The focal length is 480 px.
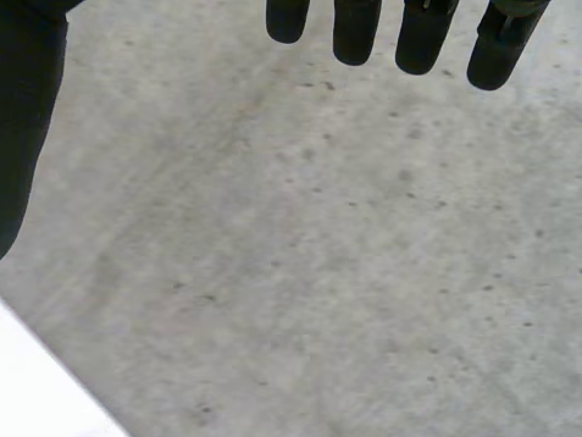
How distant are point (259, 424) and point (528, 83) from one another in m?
0.454

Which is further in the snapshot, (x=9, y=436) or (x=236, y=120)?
(x=236, y=120)

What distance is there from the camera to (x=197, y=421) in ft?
1.633

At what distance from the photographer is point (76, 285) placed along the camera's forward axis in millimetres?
526

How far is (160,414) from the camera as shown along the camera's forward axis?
50.1 centimetres

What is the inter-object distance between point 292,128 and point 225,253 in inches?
6.06

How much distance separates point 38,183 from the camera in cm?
54.4

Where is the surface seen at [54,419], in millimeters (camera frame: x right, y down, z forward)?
(-217, 184, 423)

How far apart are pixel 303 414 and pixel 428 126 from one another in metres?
0.329

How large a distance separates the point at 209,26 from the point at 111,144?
17.6cm

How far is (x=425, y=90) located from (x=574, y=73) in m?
0.152

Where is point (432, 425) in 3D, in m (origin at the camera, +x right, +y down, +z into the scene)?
(0.142, 0.207, 0.481)

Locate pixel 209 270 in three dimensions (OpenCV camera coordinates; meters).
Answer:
(-0.089, 0.056, 0.517)

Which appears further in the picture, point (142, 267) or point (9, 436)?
point (142, 267)

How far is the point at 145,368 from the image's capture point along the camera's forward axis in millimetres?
509

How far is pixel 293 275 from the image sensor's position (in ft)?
1.672

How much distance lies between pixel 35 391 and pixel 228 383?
7.37 inches

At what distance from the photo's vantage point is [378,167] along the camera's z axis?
0.517 m

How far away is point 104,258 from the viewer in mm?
527

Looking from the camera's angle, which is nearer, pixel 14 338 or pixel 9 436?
pixel 9 436

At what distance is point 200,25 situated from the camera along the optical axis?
553 millimetres
